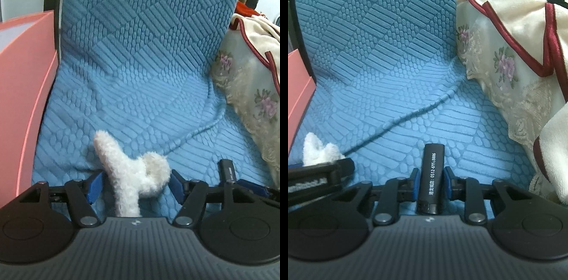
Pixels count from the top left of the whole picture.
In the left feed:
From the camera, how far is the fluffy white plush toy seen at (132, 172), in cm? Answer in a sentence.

Along the camera's viewing axis, the fluffy white plush toy seen at (132, 172) is 13.7 cm out.

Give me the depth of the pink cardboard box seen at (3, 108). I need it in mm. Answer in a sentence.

From where the picture was taken, the pink cardboard box seen at (3, 108) is about 94 mm away.

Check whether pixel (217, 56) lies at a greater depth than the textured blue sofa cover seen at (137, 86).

yes

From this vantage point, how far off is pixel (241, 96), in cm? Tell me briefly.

Along the camera's viewing axis, pixel (241, 96) is 28.9 cm out.

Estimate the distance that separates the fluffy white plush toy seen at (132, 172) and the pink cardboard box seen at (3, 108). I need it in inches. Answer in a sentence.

Going straight from the fluffy white plush toy seen at (132, 172) to the pink cardboard box seen at (3, 108) covers 4.9 in.

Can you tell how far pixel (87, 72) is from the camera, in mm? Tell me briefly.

From the lens, pixel (87, 72) is about 270 mm away.

